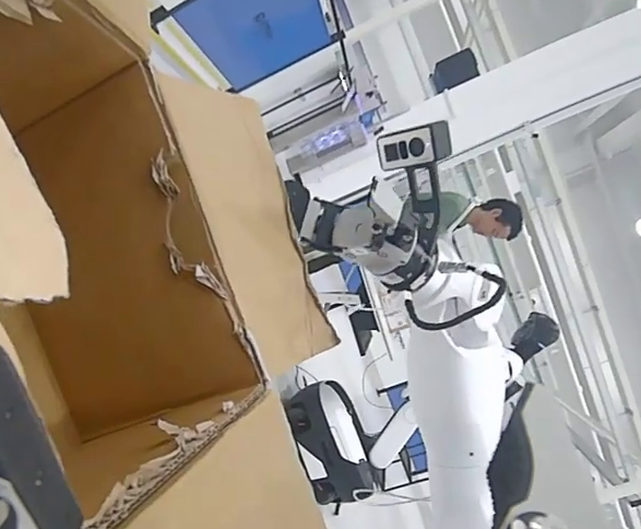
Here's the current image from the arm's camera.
From the camera's viewpoint, the farther of the point at (567, 463) and the point at (344, 472) is the point at (344, 472).
From the lens, the point at (625, 62) is about 181.8 inches away.
The point at (500, 406) appears at a camera distance of 21.5 inches.
